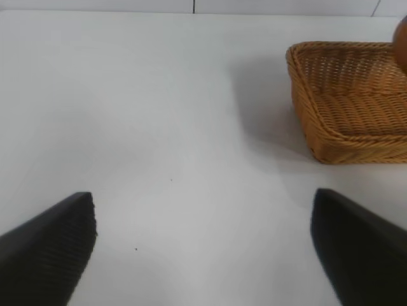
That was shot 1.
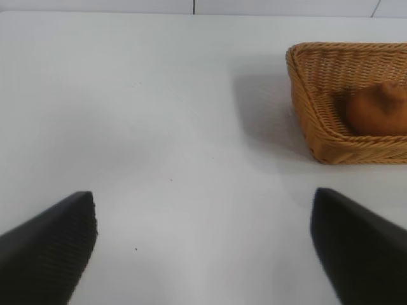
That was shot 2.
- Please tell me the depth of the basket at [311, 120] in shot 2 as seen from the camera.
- 404 millimetres
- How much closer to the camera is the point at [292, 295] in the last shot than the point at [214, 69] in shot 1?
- 227 millimetres
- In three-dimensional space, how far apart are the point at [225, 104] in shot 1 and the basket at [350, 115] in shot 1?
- 189 millimetres
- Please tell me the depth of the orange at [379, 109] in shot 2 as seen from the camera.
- 436 millimetres
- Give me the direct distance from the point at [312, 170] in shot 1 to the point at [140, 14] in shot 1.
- 463 millimetres
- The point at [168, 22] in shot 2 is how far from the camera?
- 656 millimetres
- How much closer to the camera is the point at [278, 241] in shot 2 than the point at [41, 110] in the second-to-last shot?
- 106 millimetres
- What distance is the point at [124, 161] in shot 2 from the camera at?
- 438 millimetres
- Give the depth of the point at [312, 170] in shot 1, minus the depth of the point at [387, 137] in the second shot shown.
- 70 millimetres
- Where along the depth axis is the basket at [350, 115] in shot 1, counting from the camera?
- 499 millimetres
